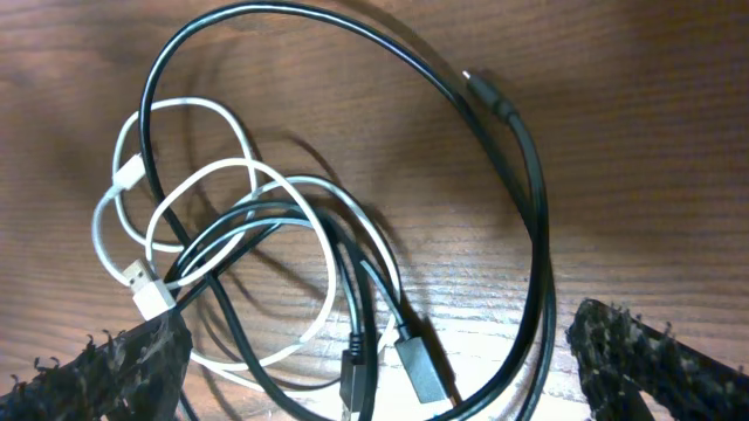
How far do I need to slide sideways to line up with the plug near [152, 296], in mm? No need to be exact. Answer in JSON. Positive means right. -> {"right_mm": -103}
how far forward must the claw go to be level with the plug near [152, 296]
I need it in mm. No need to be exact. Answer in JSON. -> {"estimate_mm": 72}
